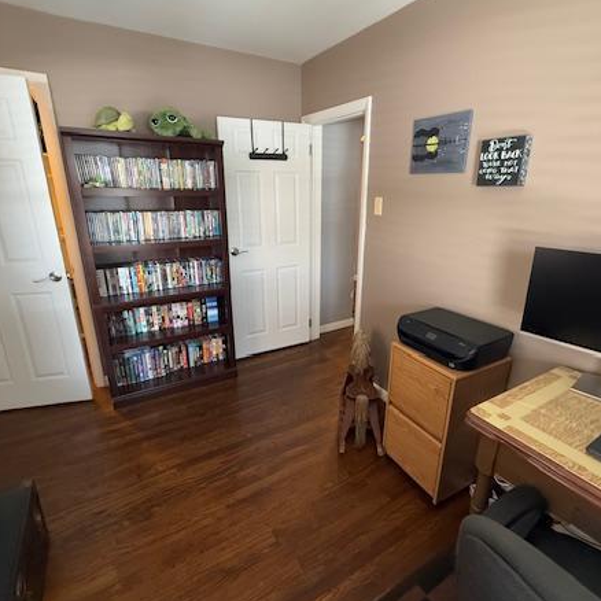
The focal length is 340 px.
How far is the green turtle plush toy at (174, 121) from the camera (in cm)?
228.9
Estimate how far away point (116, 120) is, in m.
2.158
